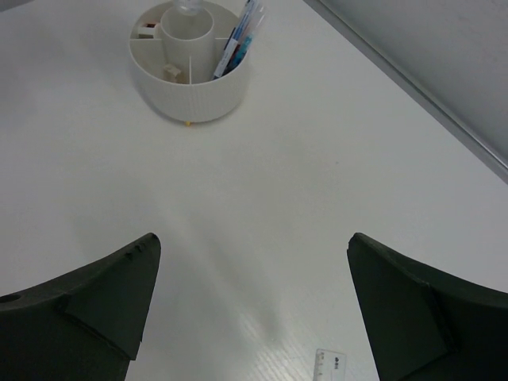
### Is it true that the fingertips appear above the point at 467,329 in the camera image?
yes

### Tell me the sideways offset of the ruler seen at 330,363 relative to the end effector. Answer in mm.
right by 81

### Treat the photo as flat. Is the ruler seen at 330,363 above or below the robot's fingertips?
below

